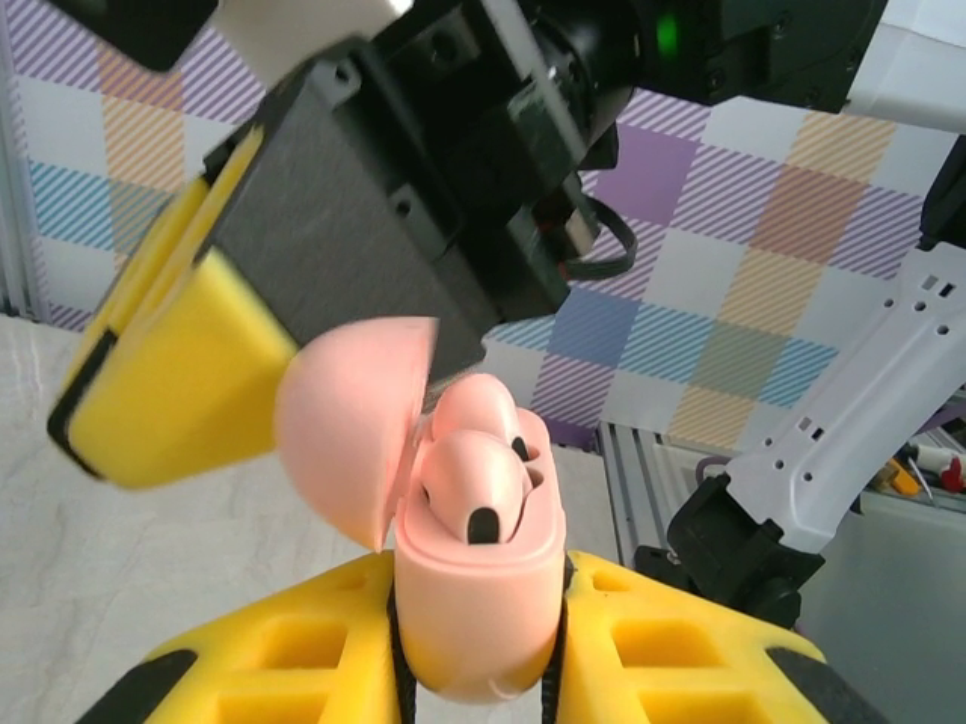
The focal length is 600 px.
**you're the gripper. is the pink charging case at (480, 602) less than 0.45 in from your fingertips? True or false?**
false

